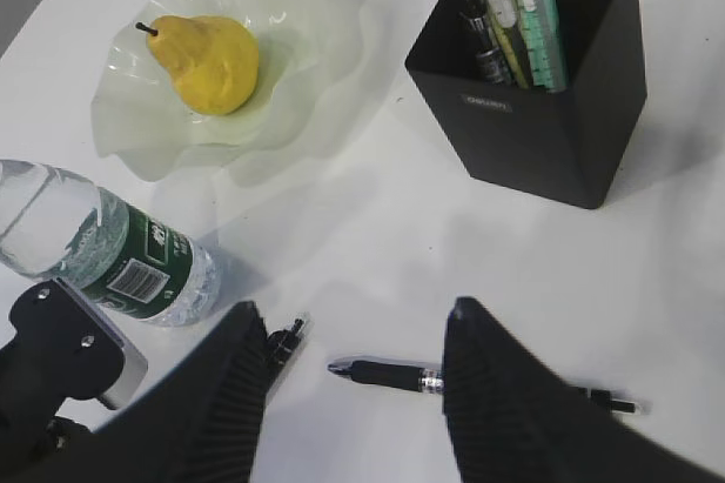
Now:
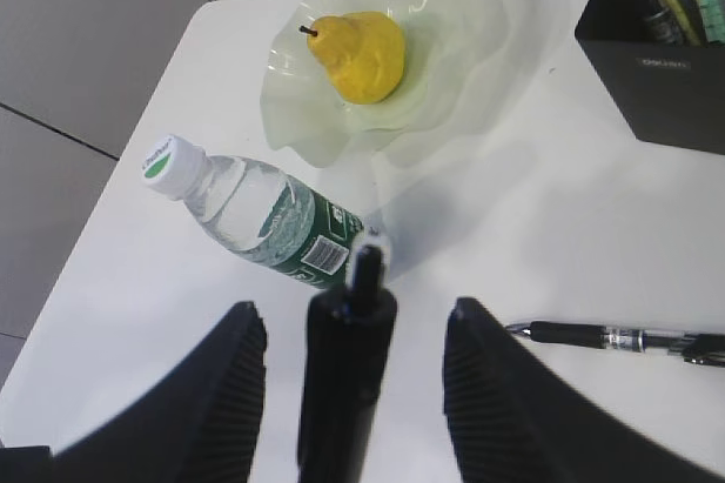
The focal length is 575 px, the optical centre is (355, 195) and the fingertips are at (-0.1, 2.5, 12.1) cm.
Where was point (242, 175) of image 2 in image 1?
[42, 186]
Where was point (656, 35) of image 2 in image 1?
[486, 74]
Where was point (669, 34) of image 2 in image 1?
[497, 74]
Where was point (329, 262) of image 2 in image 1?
[143, 289]
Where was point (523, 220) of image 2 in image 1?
[358, 251]
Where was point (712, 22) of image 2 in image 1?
[538, 66]
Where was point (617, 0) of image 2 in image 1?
[450, 34]
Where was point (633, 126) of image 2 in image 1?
[466, 163]
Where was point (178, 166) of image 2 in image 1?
out of view
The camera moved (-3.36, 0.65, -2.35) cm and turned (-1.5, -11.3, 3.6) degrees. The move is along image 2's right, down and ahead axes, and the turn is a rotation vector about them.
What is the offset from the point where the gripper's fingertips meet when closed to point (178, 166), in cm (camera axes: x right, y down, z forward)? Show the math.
Same point in image 1: out of view, so can't triangulate
Depth by eye ≈ 30.6 cm
Right of the camera = (x - centre x) × depth / focal length = (178 - 355) × 30.6 / 575 = -9.4 cm
Down from the camera = (y - centre y) × depth / focal length = (166 - 195) × 30.6 / 575 = -1.5 cm
Offset = (right, down, depth) - fingertips = (-9.4, -1.5, 30.6) - (-0.1, 2.5, 12.1) = (-9.3, -4.0, 18.5) cm
Between the fingers? no
